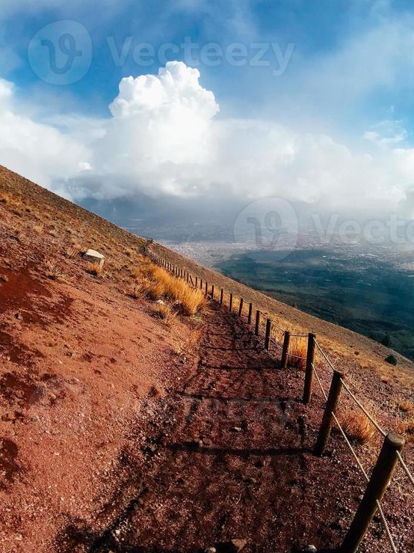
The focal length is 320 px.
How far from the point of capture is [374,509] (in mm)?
3984

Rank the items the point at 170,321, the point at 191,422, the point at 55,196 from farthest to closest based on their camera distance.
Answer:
1. the point at 55,196
2. the point at 170,321
3. the point at 191,422

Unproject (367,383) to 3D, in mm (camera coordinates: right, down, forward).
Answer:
(7315, 4791, 14850)

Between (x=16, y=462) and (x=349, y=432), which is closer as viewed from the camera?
(x=16, y=462)

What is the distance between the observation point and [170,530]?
15.9 ft

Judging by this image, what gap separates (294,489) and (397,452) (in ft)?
7.73

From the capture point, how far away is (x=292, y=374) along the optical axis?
10209 millimetres

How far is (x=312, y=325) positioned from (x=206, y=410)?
3473 cm

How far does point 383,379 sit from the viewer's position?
55.8 ft

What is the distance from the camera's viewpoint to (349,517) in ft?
16.0

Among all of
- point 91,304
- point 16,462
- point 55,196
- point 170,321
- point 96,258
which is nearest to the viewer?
point 16,462

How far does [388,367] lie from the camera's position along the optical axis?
2499 centimetres

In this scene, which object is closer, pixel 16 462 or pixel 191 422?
pixel 16 462

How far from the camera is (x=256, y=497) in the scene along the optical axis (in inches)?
212

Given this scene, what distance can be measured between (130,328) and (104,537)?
6.76 meters

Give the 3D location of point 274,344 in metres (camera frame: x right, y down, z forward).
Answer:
(2.78, 2.70, 13.35)

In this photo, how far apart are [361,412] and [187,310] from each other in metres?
9.86

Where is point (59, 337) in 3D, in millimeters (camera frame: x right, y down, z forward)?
(-3518, 1424, 8331)

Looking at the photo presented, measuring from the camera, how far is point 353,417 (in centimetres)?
722

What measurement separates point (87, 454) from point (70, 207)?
3776 centimetres

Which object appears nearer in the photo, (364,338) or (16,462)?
(16,462)

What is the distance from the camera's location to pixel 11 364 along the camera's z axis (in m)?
6.64

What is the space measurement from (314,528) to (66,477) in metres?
3.63
